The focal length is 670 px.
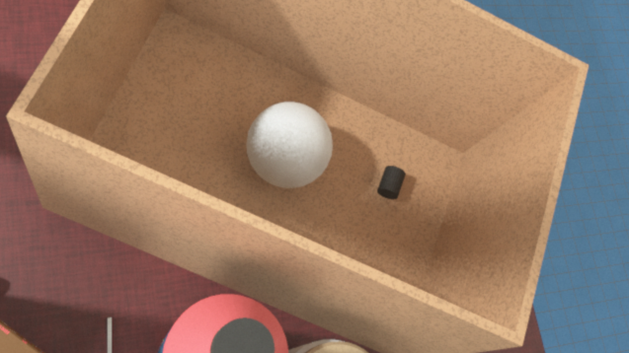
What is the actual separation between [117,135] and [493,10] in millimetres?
1487

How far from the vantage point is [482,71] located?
487mm

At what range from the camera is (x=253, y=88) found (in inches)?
22.18

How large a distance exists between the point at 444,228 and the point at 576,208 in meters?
1.241

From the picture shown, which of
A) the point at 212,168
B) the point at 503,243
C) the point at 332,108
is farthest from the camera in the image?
the point at 332,108

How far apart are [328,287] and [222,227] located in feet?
0.259

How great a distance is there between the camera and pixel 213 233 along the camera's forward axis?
15.35 inches

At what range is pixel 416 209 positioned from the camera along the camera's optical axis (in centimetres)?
56.8

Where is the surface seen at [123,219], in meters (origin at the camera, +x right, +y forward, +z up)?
(-0.124, 0.436, -0.028)

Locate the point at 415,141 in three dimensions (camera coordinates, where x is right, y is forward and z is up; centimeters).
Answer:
(8.9, 58.9, 3.1)

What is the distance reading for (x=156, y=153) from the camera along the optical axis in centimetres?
52.3

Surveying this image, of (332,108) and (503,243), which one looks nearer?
(503,243)

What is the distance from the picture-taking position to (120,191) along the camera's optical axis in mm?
382

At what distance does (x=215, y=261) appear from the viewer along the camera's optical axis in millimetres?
450

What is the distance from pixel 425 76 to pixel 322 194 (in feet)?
0.414

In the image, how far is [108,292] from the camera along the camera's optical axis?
1.588 feet
